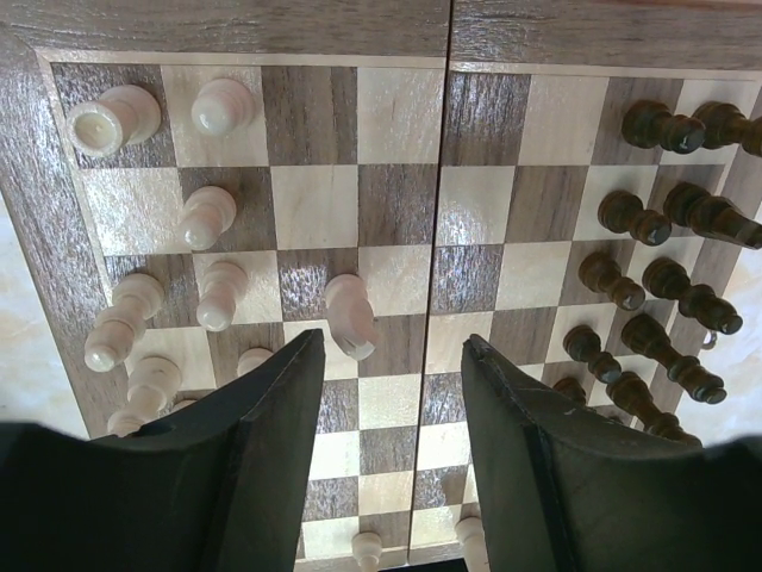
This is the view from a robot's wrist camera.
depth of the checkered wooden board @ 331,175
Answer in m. 0.160
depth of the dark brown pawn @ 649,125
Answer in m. 0.159
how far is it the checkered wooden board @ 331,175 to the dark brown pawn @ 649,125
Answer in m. 0.111
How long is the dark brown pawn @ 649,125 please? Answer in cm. 2.8
